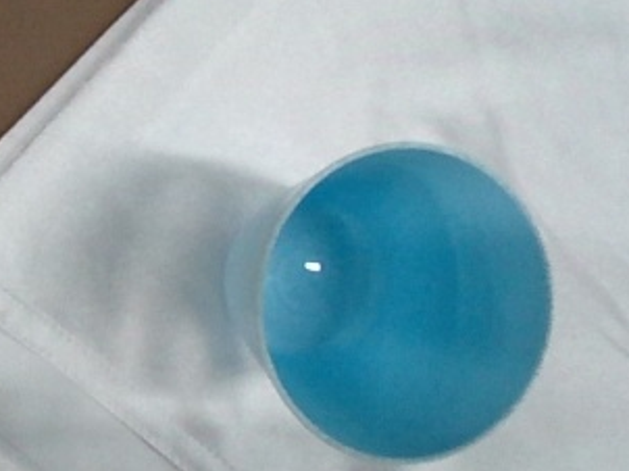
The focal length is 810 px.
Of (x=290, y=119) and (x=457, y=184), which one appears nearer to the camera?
(x=457, y=184)

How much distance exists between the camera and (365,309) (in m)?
0.255

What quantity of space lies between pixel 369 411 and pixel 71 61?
0.441ft

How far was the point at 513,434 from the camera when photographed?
0.280 m

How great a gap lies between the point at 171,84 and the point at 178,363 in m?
0.085

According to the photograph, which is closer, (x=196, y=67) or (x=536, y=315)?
(x=536, y=315)

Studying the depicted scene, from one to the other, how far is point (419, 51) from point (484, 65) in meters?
0.023

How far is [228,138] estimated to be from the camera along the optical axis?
247 millimetres

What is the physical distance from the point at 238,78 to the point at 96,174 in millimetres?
52

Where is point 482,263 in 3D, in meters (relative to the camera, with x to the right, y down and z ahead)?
(0.044, 0.007, 0.221)

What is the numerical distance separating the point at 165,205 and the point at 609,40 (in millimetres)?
161

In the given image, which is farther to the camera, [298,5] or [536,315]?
[298,5]

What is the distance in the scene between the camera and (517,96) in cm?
27.7

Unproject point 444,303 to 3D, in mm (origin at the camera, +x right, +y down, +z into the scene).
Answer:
(36, 19, 232)

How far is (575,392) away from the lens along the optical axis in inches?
11.30

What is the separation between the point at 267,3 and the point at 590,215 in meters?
0.132

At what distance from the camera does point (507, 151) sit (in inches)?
10.93

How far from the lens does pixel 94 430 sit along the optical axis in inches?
9.33

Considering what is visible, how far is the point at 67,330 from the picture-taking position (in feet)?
0.766

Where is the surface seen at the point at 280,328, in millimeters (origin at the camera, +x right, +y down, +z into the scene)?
(-11, 29, 253)

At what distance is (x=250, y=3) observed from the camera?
247 millimetres
